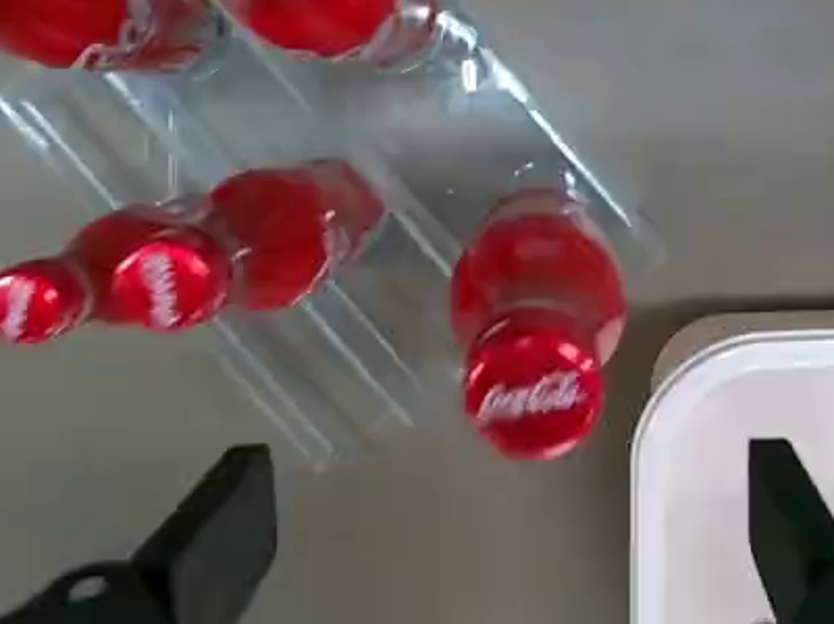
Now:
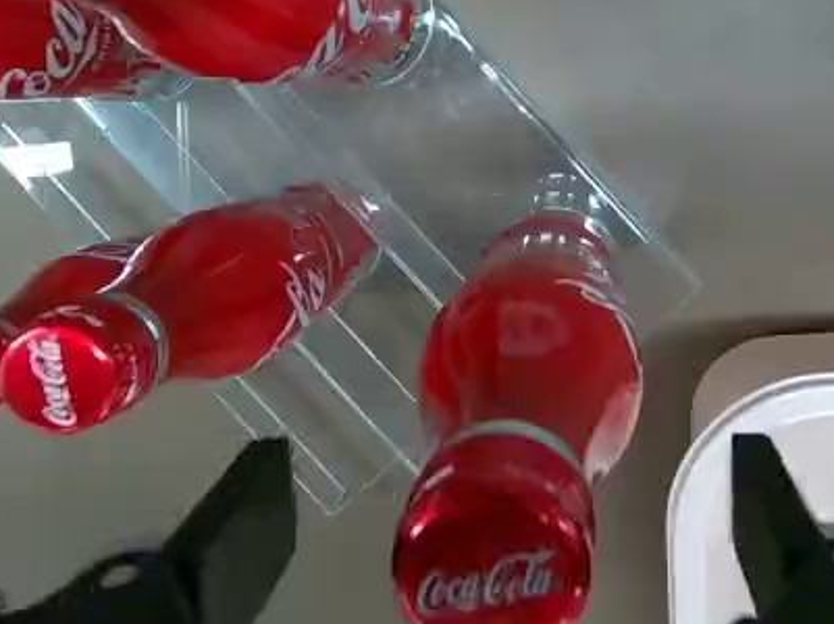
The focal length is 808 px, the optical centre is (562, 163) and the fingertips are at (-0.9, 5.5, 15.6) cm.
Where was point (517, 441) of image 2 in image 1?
[544, 311]
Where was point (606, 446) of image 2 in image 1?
[604, 335]
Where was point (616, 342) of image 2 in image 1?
[609, 272]
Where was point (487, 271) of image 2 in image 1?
[494, 222]
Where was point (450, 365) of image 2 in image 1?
[476, 280]
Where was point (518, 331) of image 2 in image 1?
[535, 246]
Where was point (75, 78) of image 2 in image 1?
[138, 53]
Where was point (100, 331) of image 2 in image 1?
[197, 250]
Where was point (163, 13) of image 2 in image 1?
out of view
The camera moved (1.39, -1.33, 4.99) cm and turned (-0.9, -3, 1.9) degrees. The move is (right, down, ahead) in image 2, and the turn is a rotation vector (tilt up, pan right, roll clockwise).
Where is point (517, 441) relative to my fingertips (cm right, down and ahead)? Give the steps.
In image 1: (544, 311)
Lens distortion: small
Without the rotation = (544, 311) rotated by (0.9, 3, -1.9) degrees = (591, 298)
Disparity in y = 298 - 441 = -143 px
Pixels from centre = 298 - 163 = 135 px
Depth = (focal length × move down - pixels from centre × move ahead) / disparity = (808 × (-1.33) - 135 × 4.99) / (-143) = (-1074.64 - 673.65) / (-143) = -1748.29 / (-143) = 12.2 cm
Right of the camera = (x - centre x) × depth / focal length = (517 - 562) × 12.2 / 808 = -0.7 cm
Down from the camera = (y - centre y) × depth / focal length = (441 - 163) × 12.2 / 808 = 4.2 cm
Offset = (right, down, depth) - fingertips = (-0.7, 4.2, 12.2) - (-0.9, 5.5, 15.6) = (0.2, -1.3, -3.4) cm
Would the fingertips close on that exact spot? maybe
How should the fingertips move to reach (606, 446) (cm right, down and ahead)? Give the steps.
In image 1: (604, 335)
Lens distortion: small
Without the rotation = (604, 335) rotated by (0.9, 3, -1.9) degrees = (652, 320)
Disparity in y = 320 - 446 = -126 px
Pixels from centre = 320 - 163 = 157 px
Depth = (focal length × move down - pixels from centre × move ahead) / disparity = (808 × (-1.33) - 157 × 4.99) / (-126) = (-1074.64 - 783.43) / (-126) = -1858.07 / (-126) = 14.7 cm
Right of the camera = (x - centre x) × depth / focal length = (606 - 562) × 14.7 / 808 = 0.8 cm
Down from the camera = (y - centre y) × depth / focal length = (446 - 163) × 14.7 / 808 = 5.1 cm
Offset = (right, down, depth) - fingertips = (0.8, 5.1, 14.7) - (-0.9, 5.5, 15.6) = (1.7, -0.4, -0.9) cm
Would the fingertips close on that exact spot? yes
